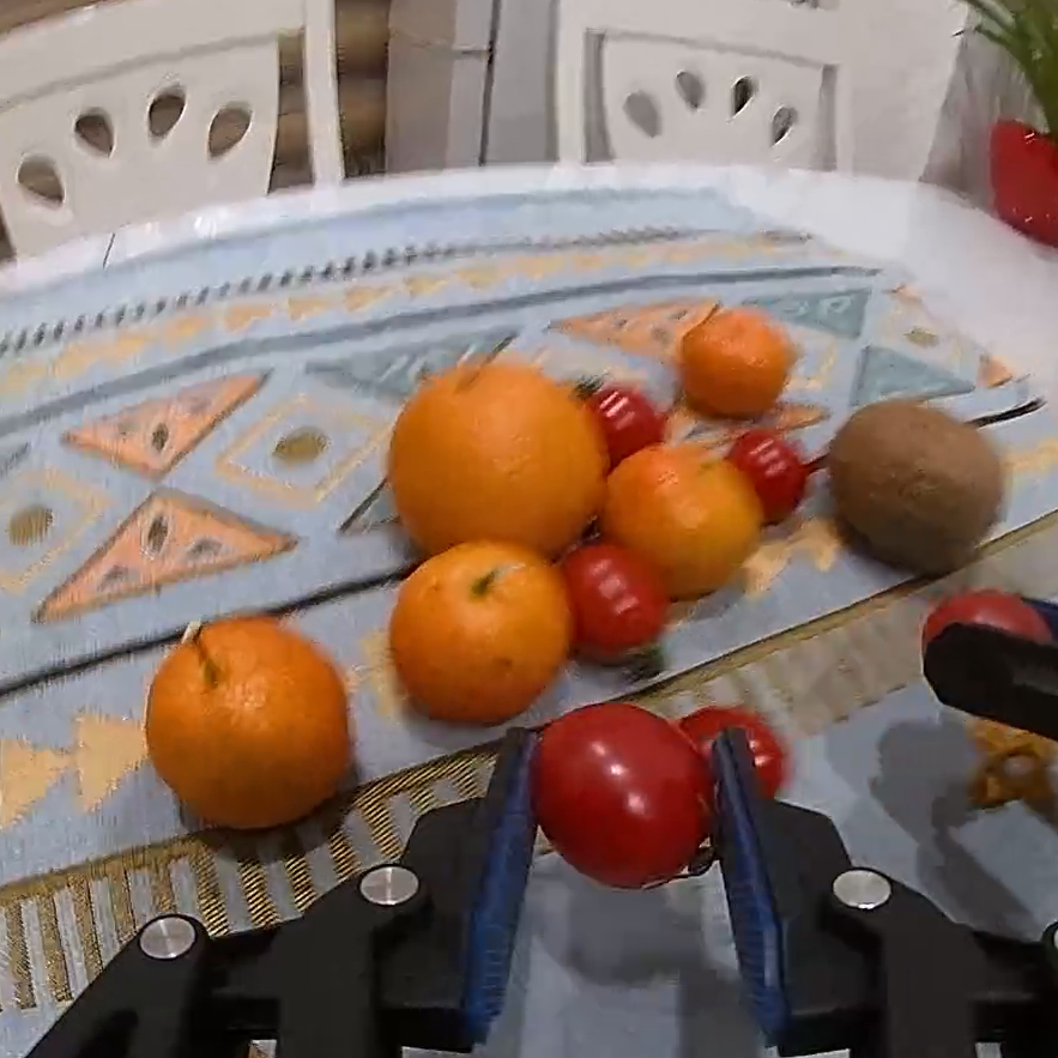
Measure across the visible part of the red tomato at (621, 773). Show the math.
True size ≈ 3.0 cm
Edges: (619, 702), (626, 888)
Apparent size = sqrt((626 - 619)^2 + (888 - 702)^2) = 186 px
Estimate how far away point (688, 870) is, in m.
0.114
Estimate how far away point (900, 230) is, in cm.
55.1
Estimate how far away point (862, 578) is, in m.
0.227
